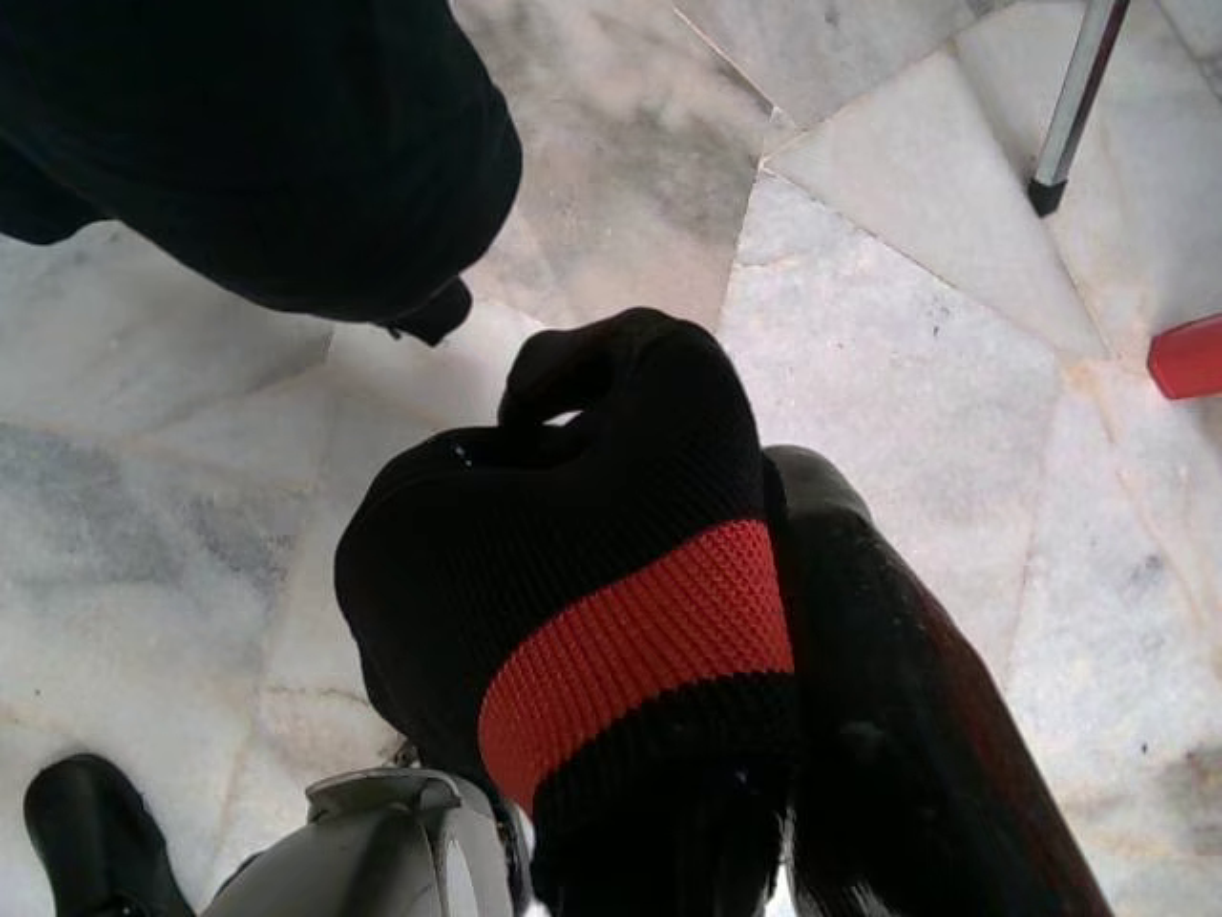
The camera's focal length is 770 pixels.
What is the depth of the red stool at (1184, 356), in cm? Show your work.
Real span ≈ 6.5 cm
Endpoints: (1184, 325), (1184, 398)
Span in pixels = 398 - 325 = 73 px
Depth = focal length · real span / span in pixels = 770 · 6.5 / 73 = 68.6 cm
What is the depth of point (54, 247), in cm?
57.5
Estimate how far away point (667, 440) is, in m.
0.069
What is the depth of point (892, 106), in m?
0.699
